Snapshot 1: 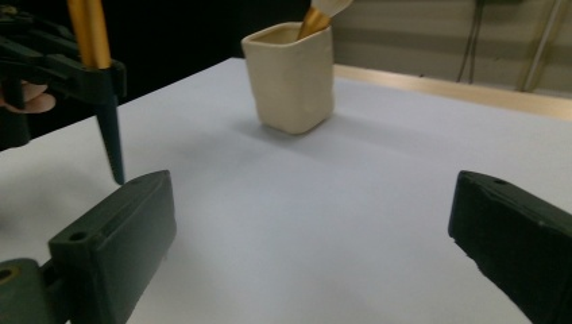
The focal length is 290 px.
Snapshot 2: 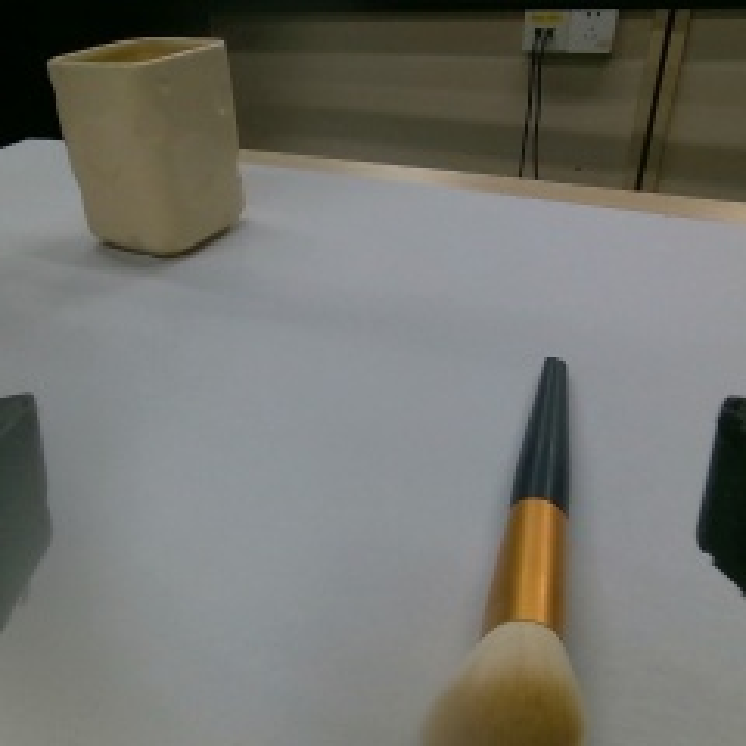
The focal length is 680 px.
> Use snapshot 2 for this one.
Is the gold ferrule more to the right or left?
right
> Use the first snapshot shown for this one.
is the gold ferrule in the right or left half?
left
